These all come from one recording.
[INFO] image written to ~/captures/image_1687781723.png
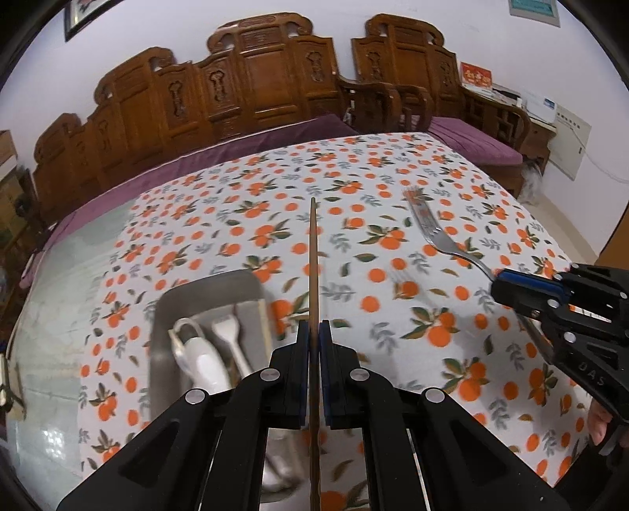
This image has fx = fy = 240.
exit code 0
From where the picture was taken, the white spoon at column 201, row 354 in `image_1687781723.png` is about 19.1 cm away.
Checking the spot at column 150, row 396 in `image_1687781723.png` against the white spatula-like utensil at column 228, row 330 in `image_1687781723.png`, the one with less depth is the spot at column 150, row 396 in `image_1687781723.png`.
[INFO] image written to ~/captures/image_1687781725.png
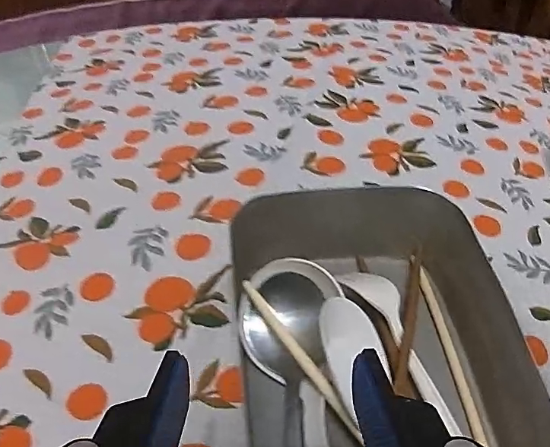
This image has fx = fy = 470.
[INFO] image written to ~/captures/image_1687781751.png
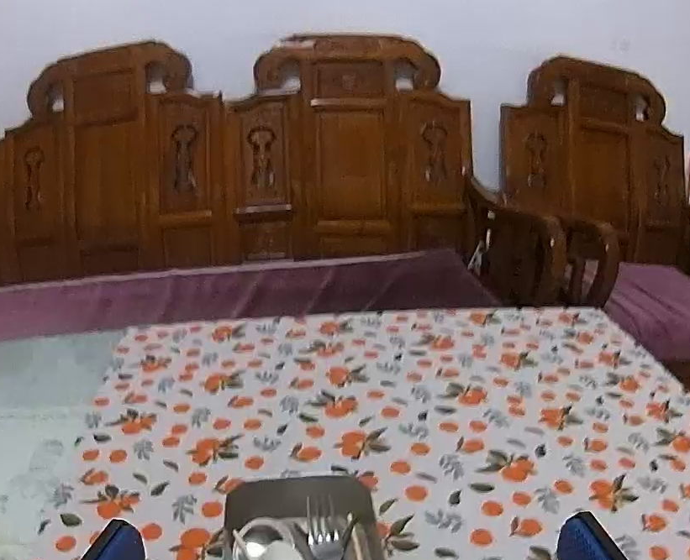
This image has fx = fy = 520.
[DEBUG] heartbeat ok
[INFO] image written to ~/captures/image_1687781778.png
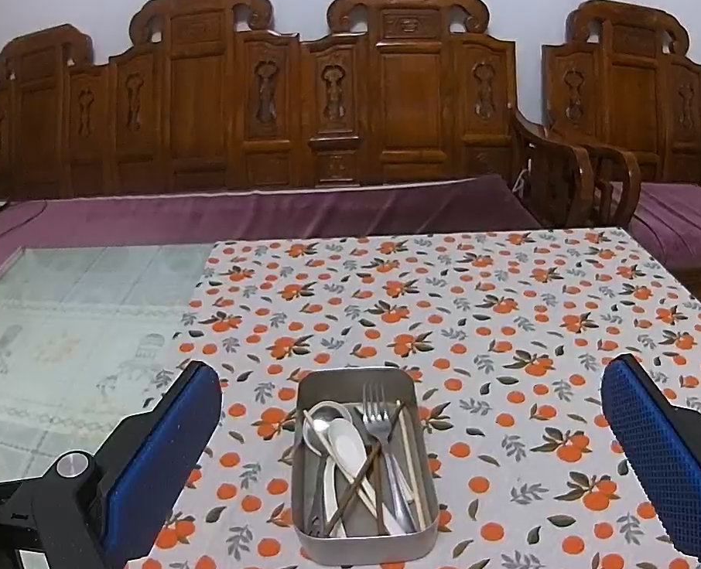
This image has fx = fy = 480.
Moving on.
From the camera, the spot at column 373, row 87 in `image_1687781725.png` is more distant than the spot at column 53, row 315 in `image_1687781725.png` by 20.1 cm.
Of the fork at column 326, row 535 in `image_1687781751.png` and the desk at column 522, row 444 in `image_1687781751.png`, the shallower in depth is the fork.
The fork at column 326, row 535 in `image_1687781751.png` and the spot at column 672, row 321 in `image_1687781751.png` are 100.6 cm apart.
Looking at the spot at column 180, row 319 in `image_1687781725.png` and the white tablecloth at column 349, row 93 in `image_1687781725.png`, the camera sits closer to the spot at column 180, row 319 in `image_1687781725.png`.
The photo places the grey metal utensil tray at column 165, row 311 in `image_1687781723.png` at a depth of 21.9 cm.
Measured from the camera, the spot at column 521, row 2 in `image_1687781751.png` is 137.3 cm away.
